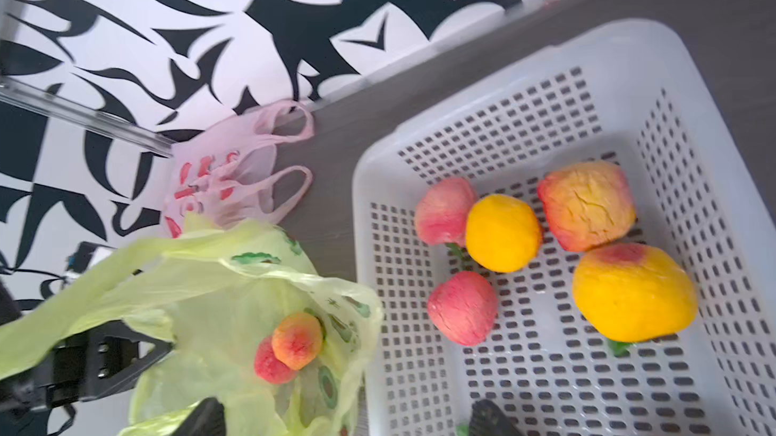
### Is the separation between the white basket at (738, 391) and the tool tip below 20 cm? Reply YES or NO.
NO

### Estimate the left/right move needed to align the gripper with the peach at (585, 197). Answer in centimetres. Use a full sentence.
To line the gripper up with the peach at (585, 197), it needs to move 16.7 cm to the right.

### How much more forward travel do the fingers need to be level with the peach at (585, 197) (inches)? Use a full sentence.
The gripper's remaining advance to be level with the peach at (585, 197) is 7.0 in.

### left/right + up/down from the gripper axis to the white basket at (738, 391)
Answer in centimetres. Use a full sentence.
In gripper coordinates, pointing the fingers straight at the white basket at (738, 391) calls for a shift of 23.5 cm to the right and 10.3 cm down.

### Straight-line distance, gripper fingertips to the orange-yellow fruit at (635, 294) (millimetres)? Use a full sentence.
From the fingertips, the distance to the orange-yellow fruit at (635, 294) comes to 230 mm.

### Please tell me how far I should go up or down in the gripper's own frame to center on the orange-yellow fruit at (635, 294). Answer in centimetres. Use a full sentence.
The up/down offset of the orange-yellow fruit at (635, 294) from the tool axis, in the gripper's own frame, is 6.2 cm down.

